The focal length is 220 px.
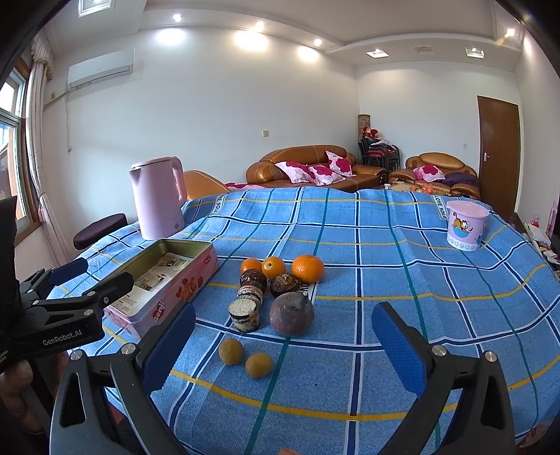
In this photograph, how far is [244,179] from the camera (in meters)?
2.705

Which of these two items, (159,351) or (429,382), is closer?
(429,382)

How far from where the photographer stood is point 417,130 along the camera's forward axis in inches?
120.69

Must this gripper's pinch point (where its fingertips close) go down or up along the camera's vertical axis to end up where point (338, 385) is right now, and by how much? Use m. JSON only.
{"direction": "down", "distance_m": 0.096}

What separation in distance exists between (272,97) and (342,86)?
1.807 metres

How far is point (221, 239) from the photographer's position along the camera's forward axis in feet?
1.547

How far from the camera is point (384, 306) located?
9.9 cm

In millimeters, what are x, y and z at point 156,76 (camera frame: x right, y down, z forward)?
(-1406, -1829, 1546)

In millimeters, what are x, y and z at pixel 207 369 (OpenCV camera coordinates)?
(-77, 132, 182)

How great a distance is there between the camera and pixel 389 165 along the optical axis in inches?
133.95

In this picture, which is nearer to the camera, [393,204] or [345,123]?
[393,204]

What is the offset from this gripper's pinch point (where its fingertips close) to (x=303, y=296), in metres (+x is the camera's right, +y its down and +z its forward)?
(0.021, 0.022, 0.090)

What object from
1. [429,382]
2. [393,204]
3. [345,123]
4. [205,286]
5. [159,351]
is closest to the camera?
[429,382]

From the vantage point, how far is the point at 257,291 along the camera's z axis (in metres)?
0.261

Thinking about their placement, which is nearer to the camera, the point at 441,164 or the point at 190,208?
the point at 190,208

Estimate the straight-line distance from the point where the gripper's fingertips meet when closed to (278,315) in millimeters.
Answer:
89

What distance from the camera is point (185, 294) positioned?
0.935 feet

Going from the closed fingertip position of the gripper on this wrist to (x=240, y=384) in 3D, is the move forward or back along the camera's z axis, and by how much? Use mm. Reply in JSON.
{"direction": "forward", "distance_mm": 40}

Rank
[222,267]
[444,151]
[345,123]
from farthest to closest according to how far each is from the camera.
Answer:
[345,123] → [444,151] → [222,267]

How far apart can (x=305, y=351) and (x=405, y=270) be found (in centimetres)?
20.5

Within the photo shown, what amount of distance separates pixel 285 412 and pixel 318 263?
20.2 centimetres

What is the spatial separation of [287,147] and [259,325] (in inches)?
123.17

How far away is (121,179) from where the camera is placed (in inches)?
67.88

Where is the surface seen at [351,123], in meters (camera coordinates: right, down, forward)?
(1.389, -2.375, 3.716)

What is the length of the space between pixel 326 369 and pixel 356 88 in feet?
16.670

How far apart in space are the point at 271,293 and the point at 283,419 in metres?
0.173

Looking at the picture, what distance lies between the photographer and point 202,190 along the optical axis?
127.0 cm
